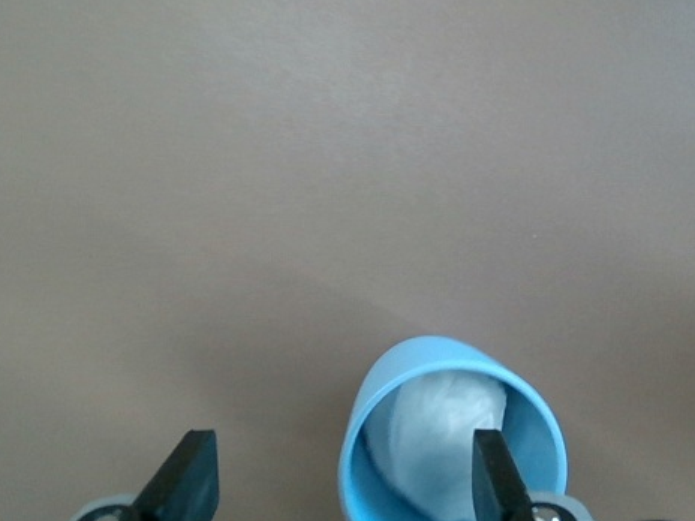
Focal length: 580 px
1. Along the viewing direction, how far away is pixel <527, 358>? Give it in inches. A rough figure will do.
About 12in.
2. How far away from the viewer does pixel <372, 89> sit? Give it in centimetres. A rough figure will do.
About 29cm.
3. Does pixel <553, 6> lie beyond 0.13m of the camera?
Yes.
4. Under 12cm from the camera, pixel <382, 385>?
No.
